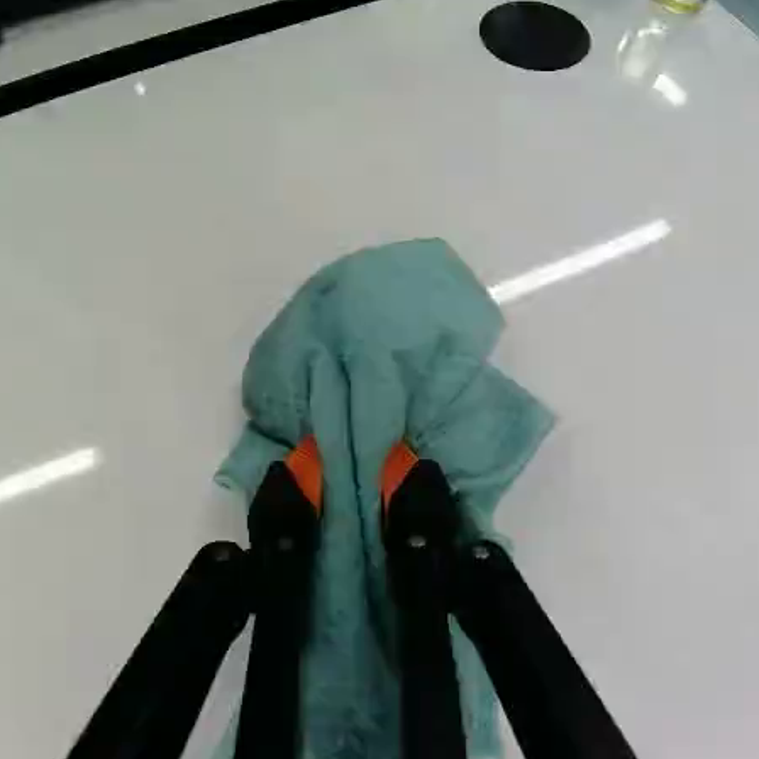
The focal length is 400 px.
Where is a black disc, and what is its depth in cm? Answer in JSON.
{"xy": [527, 34], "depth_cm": 32.7}
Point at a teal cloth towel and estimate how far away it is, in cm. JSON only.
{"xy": [373, 358], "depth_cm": 14.9}
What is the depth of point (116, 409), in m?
0.220
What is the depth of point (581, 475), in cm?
20.9
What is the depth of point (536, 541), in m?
0.198
